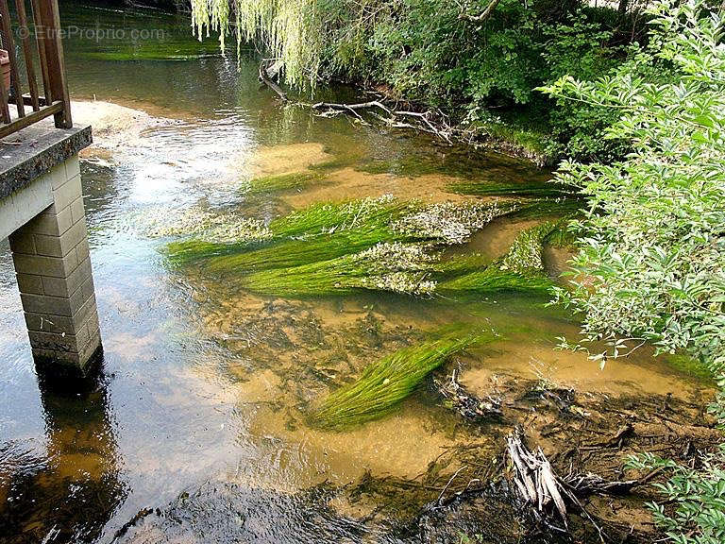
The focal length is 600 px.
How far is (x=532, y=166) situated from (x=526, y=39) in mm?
1775

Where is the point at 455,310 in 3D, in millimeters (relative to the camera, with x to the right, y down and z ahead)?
(781, 321, 5031)

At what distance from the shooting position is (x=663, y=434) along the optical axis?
3762 millimetres

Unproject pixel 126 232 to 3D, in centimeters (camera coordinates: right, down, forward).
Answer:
(-231, -38, 587)

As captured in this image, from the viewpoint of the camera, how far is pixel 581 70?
7816 mm

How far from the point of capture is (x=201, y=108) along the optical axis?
9875 mm

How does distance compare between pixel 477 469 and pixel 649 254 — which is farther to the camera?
pixel 477 469

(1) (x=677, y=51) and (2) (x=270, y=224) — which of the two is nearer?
(1) (x=677, y=51)

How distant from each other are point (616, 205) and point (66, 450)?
324 cm

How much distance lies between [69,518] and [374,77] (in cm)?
957

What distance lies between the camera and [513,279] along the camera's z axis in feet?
17.8

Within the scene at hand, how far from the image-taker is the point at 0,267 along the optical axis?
514cm

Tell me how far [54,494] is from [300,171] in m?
5.23

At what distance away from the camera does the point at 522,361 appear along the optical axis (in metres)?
4.46

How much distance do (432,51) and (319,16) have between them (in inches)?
75.2

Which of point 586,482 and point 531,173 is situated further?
point 531,173

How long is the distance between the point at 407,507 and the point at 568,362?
6.25ft

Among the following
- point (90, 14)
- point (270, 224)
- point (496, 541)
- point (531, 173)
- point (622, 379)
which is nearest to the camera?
point (496, 541)

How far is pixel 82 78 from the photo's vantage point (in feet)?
35.1

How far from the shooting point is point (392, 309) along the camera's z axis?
4.98 meters

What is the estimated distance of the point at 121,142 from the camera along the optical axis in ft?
26.7

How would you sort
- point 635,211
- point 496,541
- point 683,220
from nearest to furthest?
point 683,220 < point 635,211 < point 496,541

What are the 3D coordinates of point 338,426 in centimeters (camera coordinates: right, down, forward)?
(-15, 97, 375)
